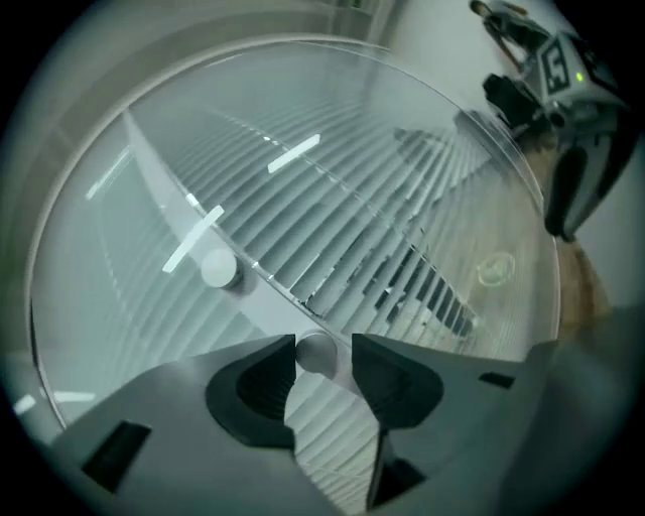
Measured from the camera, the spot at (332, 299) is 157 mm away.
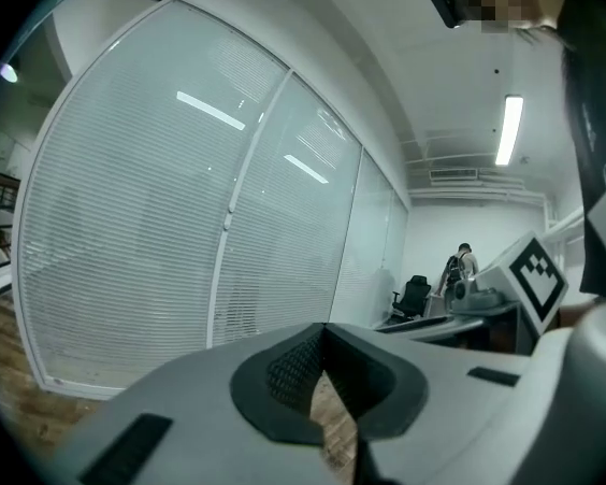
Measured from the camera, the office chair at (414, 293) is 3091 mm away.
